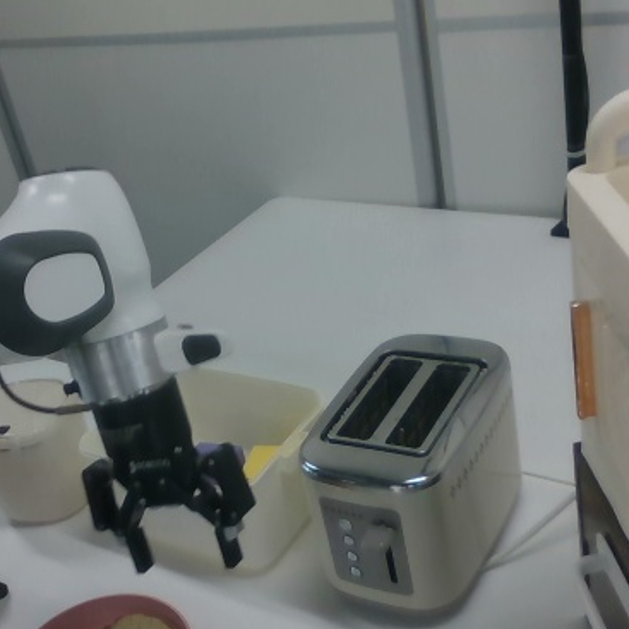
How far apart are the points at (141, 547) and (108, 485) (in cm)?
6.3
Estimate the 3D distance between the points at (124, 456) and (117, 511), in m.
0.100
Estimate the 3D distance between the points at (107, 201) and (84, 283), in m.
0.078
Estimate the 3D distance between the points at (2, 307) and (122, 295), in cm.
11.4
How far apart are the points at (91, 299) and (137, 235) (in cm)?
8.7
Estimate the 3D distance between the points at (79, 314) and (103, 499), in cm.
21.1
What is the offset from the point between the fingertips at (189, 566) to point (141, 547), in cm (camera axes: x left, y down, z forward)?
4.3, -1.4, 1.5
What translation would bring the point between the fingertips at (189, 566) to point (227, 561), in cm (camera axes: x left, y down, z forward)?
-3.3, -1.0, -3.4
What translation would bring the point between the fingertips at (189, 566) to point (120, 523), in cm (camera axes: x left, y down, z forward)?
5.9, -3.7, 0.1
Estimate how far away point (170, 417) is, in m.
0.834
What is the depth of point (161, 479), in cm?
85.0
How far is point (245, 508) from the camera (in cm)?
84.5
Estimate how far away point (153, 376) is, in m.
0.817
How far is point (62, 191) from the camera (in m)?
0.772
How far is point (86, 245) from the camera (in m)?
0.759
